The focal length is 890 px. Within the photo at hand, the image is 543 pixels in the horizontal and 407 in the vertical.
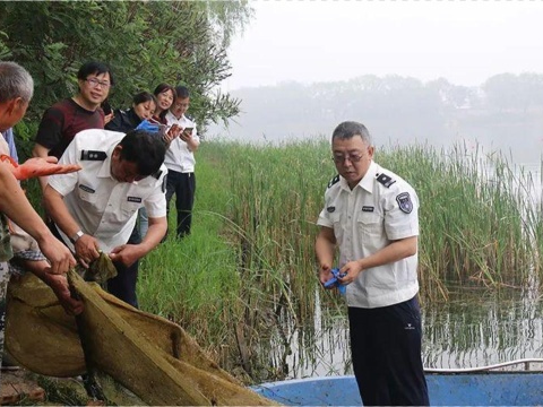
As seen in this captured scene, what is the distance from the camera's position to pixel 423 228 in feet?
24.9

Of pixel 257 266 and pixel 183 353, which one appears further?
pixel 257 266

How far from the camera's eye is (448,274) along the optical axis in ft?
26.5

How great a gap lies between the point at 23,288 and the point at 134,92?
4503 mm

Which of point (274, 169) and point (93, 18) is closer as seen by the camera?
point (93, 18)

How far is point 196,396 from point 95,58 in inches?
171

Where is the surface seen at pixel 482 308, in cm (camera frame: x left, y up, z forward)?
(-182, -90, 770)

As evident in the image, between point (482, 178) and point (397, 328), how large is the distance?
5.37 meters

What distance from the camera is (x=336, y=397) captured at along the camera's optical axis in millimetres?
4255

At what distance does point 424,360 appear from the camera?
6476 mm

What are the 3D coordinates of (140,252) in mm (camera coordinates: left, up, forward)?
(538, -203, 3646)

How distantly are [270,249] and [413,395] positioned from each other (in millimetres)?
3842

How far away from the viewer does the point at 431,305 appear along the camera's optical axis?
24.5ft

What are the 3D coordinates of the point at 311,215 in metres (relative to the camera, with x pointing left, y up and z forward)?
(-0.34, -0.10, 7.64)

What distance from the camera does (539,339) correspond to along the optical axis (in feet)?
23.6

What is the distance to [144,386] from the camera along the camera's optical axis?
8.99 ft

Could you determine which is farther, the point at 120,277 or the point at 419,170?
the point at 419,170

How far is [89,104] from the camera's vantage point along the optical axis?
4.75 meters

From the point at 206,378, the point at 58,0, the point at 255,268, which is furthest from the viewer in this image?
the point at 255,268

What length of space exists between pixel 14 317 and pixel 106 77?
195cm

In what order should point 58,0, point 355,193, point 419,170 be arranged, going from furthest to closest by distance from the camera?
1. point 419,170
2. point 58,0
3. point 355,193

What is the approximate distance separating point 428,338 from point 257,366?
1.84m

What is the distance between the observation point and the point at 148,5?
9392 millimetres
